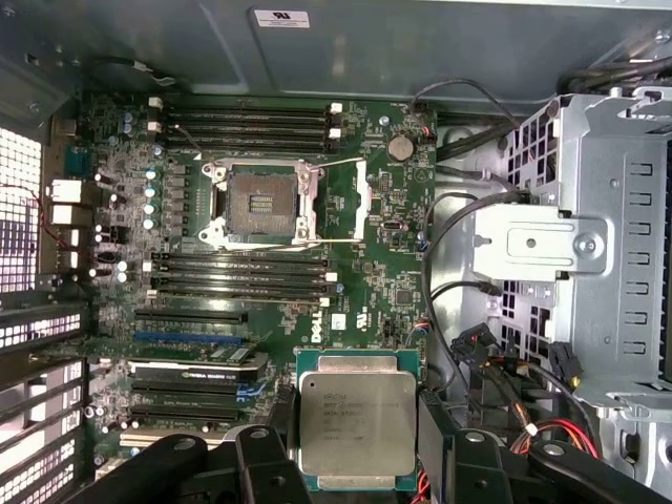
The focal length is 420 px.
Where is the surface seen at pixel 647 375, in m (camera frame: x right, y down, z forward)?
(0.199, 0.074, 0.261)

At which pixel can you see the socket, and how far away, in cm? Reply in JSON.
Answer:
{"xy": [261, 201], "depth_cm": 34.6}

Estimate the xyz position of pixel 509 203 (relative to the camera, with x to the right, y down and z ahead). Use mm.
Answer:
(118, -38, 278)

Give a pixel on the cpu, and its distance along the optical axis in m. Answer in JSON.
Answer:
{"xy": [357, 420], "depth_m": 0.150}

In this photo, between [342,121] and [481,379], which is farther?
[342,121]

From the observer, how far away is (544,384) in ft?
0.881

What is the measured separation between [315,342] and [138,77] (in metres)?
0.254

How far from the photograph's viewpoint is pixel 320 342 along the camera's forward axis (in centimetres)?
34.8

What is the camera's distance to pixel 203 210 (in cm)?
34.9

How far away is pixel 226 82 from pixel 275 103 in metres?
0.042

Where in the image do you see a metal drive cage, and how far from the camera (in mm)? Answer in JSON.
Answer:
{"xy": [588, 242], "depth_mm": 263}

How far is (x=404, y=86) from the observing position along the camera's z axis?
1.059ft

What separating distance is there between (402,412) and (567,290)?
0.569ft

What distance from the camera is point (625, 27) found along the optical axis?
0.225 m

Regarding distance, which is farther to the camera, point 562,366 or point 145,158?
point 145,158

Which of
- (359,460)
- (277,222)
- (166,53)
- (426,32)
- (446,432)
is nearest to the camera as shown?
(446,432)

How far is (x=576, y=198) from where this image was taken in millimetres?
265

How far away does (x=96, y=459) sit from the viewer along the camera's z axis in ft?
1.139

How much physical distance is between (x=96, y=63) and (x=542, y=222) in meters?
0.332

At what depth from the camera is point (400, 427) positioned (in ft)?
0.492
